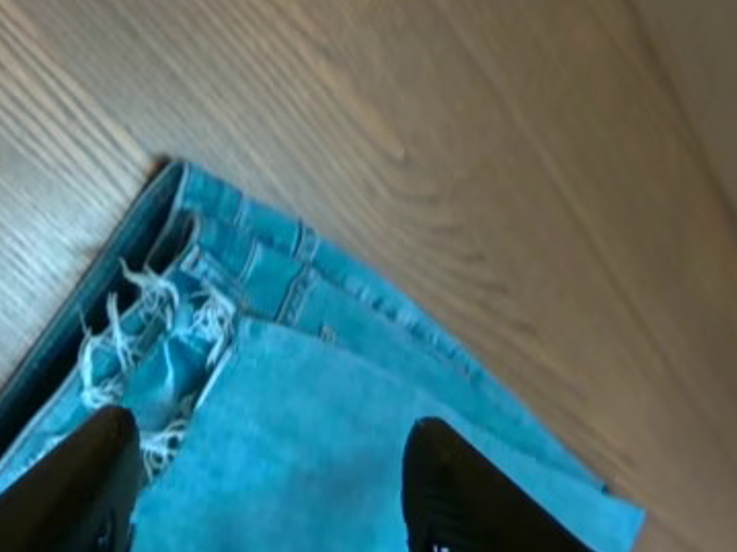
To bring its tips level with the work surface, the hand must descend 0.237 metres.
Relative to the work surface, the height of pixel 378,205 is 0.000 metres.
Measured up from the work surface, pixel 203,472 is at 0.057 metres.
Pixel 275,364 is 0.054 metres above the work surface.
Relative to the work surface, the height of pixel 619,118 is 0.000 metres.
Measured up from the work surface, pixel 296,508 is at 0.050 metres.
